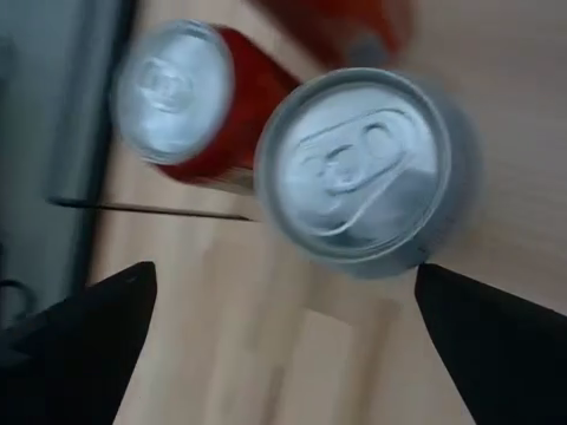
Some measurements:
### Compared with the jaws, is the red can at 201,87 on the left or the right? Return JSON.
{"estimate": "left"}

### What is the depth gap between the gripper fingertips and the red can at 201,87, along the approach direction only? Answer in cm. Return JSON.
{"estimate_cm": 2.8}

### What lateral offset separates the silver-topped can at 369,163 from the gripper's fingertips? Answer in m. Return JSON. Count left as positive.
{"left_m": -0.017}

